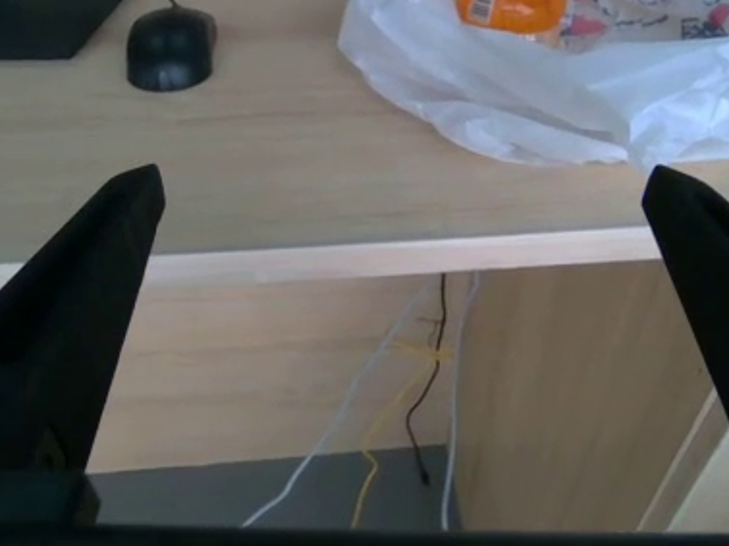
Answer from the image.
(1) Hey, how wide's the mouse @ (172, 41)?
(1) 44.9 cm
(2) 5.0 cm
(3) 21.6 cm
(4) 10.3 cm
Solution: 2
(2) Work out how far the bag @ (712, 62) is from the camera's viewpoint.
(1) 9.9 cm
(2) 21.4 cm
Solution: 2
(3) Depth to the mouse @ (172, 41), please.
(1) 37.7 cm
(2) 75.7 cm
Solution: 1
